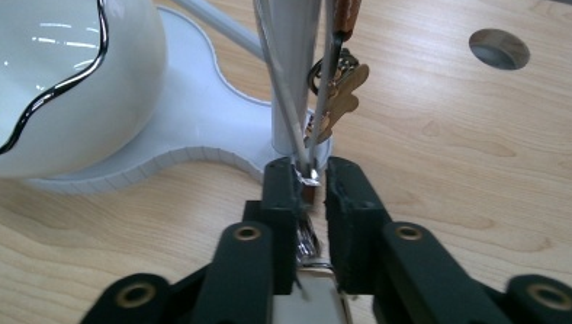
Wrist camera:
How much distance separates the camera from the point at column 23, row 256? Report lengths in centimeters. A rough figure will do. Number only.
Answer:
18
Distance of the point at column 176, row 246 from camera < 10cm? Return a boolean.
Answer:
false
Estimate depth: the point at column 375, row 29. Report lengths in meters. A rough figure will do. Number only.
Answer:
0.28
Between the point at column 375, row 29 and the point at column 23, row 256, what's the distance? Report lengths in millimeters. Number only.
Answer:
300
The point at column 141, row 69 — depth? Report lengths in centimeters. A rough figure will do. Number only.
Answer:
15
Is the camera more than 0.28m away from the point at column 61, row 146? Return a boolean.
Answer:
false
